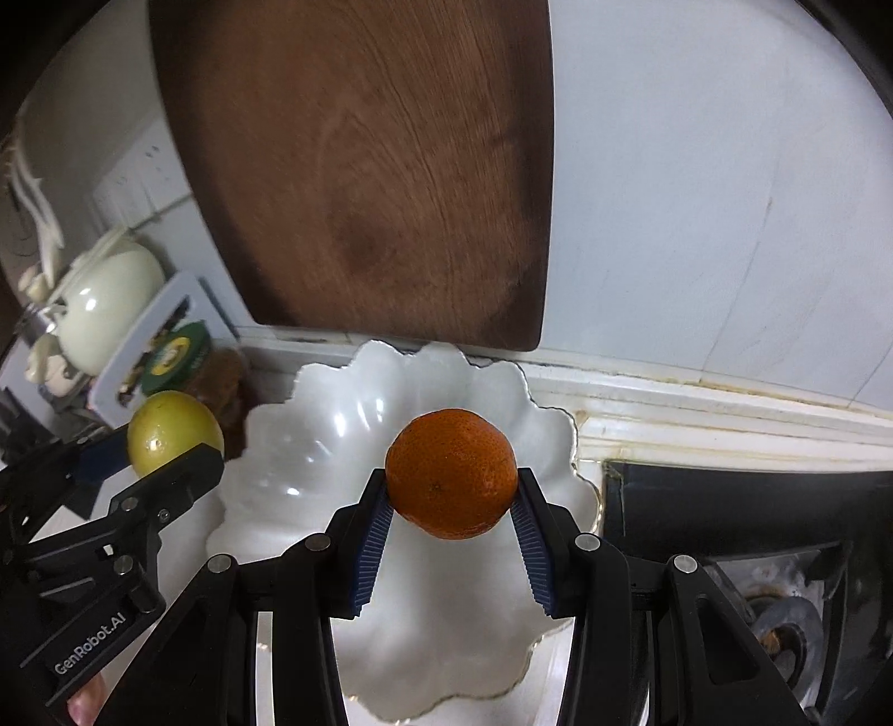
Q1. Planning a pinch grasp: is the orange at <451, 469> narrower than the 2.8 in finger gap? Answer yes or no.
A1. yes

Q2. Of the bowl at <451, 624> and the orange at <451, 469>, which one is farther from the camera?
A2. bowl

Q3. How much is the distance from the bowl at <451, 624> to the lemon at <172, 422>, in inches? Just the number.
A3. 8.3

